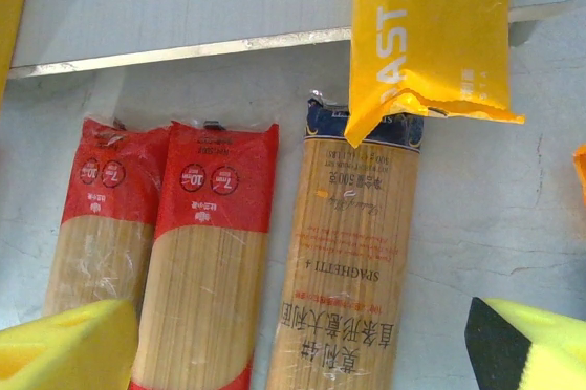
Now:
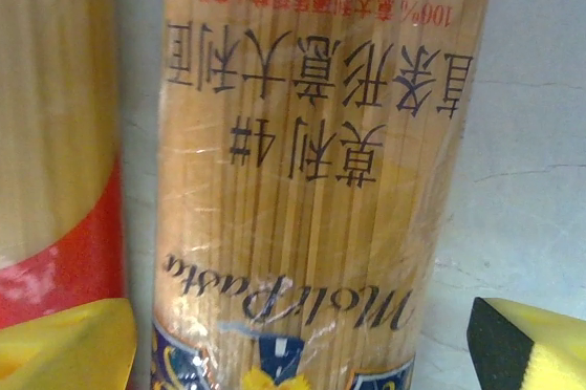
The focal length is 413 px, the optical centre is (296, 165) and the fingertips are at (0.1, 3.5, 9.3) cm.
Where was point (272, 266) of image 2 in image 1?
out of view
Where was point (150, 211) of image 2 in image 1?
[262, 378]
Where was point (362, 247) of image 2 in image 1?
out of view
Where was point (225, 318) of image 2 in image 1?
out of view
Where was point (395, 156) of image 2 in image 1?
[363, 362]
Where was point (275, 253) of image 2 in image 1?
out of view
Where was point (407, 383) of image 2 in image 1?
out of view
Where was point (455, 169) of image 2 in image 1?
[395, 371]
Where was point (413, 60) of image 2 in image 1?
[368, 325]
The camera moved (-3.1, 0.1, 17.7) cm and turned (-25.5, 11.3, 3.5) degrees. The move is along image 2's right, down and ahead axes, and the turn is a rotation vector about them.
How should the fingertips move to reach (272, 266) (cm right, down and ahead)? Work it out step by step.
Match in image 1: out of view, so can't triangulate
Estimated depth ~ 10.0 cm
Right of the camera = (x - centre x) * depth / focal length = (272 - 296) * 10.0 / 413 = -0.6 cm
Down from the camera = (y - centre y) * depth / focal length = (266 - 165) * 10.0 / 413 = 2.4 cm
Offset = (right, down, depth) - fingertips = (-0.6, 2.4, 10.0) - (0.1, 3.5, 9.3) = (-0.7, -1.1, 0.7) cm
If I closed now, would that point be between the fingertips? maybe
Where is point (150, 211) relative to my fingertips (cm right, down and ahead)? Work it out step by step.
Match in image 1: (262, 378)
Lens distortion: small
Corrected for the turn = (262, 378) rotated by (25.5, -11.3, -3.5) degrees = (192, 184)
Parallax in x = 192 - 150 = 42 px
Pixels from centre = 192 - 296 = -104 px
Depth = (focal length * move right - pixels from centre * move ahead) / parallax = (413 * (-3.1) - (-104) * 17.7) / 42 = (-1280.3 - (-1840.8)) / 42 = 560.5 / 42 = 13.3 cm
Right of the camera = (x - centre x) * depth / focal length = (150 - 296) * 13.3 / 413 = -4.7 cm
Down from the camera = (y - centre y) * depth / focal length = (211 - 165) * 13.3 / 413 = 1.5 cm
Offset = (right, down, depth) - fingertips = (-4.7, 1.5, 13.3) - (0.1, 3.5, 9.3) = (-4.8, -2.0, 4.0) cm
If I closed now, would that point be between the fingertips? no
